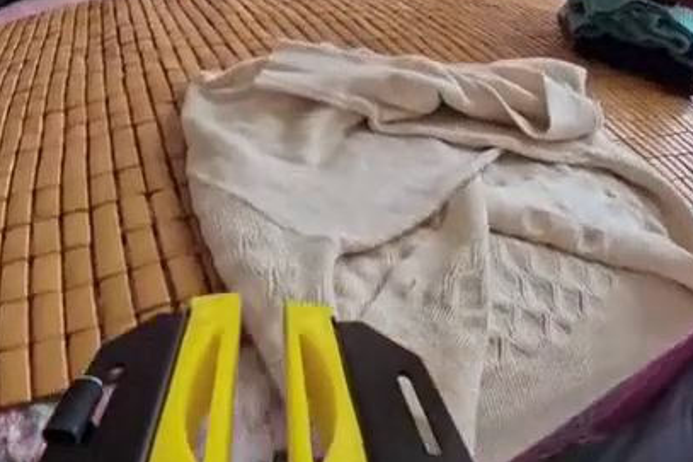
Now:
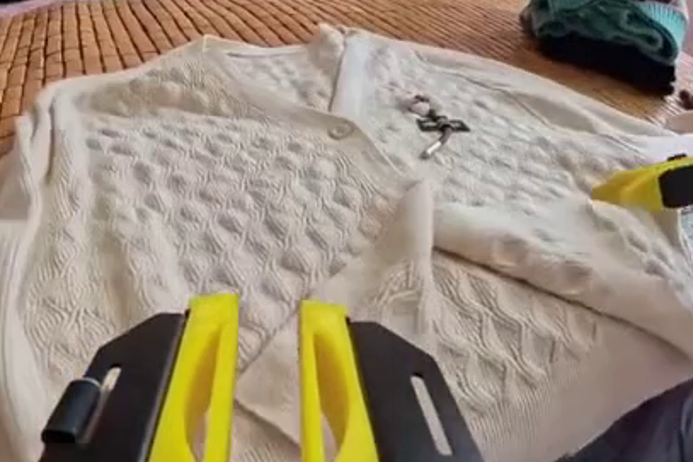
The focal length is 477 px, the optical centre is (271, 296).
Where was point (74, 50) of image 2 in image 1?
[146, 40]
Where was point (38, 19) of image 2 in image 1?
[103, 8]
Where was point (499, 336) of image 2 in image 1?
[538, 300]
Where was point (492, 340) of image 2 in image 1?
[533, 302]
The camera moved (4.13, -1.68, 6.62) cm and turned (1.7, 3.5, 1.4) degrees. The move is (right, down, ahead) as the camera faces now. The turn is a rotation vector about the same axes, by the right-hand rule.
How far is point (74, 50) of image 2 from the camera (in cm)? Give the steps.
In image 1: (146, 40)
Lens distortion: too large to triangulate
Depth ≈ 63.4 cm
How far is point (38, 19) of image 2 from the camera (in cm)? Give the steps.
In image 1: (103, 8)
Lens distortion: too large to triangulate
Depth ≈ 77.7 cm
